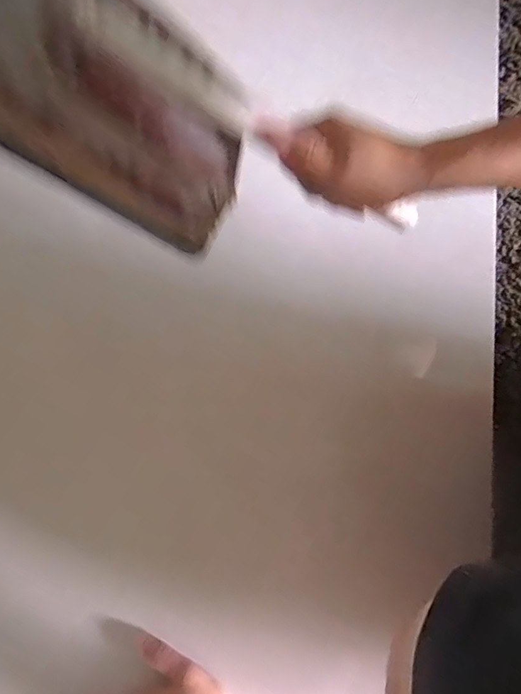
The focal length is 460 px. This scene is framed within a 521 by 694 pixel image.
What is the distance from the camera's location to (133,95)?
0.287 meters

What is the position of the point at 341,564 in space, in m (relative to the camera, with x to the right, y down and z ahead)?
(0.092, 0.248, 0.567)

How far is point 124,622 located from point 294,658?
174 millimetres

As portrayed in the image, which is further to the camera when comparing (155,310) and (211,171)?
(155,310)

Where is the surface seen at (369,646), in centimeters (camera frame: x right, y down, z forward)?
(11.0, 30.7, 51.9)

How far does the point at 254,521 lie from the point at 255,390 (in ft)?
0.553

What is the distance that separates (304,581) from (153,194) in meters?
0.452

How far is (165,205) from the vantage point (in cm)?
32.6

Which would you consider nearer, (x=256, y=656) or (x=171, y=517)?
(x=256, y=656)

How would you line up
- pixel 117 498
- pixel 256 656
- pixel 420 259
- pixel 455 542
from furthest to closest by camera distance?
pixel 420 259
pixel 455 542
pixel 117 498
pixel 256 656

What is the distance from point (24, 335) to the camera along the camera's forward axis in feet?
1.878

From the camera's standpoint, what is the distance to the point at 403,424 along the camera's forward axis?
65.3 centimetres

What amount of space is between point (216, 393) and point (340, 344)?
0.189 m

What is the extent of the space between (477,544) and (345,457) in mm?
173

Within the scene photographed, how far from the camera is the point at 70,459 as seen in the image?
542mm

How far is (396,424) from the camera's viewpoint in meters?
0.653

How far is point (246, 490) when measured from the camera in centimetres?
59.0

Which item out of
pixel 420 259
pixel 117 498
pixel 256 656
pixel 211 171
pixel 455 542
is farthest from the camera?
pixel 420 259

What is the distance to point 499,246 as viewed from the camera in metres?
0.651

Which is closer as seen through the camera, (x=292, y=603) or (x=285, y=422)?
(x=292, y=603)

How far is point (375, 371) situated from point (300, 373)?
105 millimetres

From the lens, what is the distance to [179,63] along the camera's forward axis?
29.5 centimetres

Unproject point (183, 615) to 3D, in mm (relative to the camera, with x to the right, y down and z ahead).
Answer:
(-81, 273, 495)
